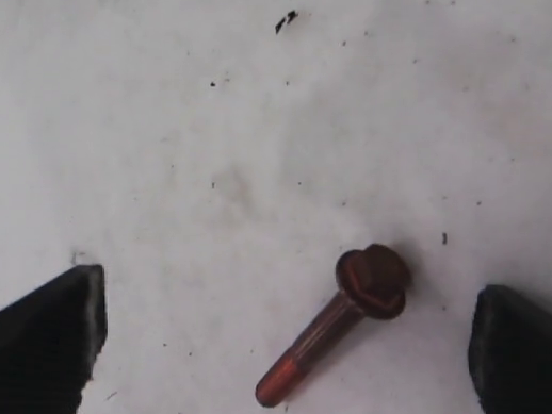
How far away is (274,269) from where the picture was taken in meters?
0.170

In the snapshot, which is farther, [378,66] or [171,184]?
[171,184]

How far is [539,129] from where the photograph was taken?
10.9 cm

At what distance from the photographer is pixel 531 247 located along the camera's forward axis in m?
0.113

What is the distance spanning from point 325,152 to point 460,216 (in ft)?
0.146

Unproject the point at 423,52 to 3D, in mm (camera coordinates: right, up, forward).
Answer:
(37, 38, 127)

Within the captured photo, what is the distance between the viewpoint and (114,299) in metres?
0.245

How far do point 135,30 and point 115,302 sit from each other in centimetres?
12.2

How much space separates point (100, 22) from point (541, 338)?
223 mm

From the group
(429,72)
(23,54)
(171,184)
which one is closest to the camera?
(429,72)

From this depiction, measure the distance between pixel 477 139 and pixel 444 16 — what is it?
0.031 metres

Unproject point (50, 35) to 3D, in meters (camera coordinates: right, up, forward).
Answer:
(-0.121, 0.092, 0.280)

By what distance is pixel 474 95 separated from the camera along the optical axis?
0.390ft

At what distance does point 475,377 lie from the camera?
9.0 cm

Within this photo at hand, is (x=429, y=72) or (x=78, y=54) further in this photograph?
(x=78, y=54)

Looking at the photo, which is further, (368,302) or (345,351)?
(345,351)

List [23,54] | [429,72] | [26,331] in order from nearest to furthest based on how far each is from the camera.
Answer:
[26,331] < [429,72] < [23,54]

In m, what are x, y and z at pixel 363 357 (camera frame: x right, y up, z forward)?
(0.024, -0.042, 0.147)

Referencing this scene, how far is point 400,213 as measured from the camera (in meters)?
0.135

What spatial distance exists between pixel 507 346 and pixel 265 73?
0.106m

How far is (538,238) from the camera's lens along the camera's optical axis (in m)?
0.111

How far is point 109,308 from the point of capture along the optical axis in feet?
0.813

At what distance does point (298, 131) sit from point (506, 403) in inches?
3.91
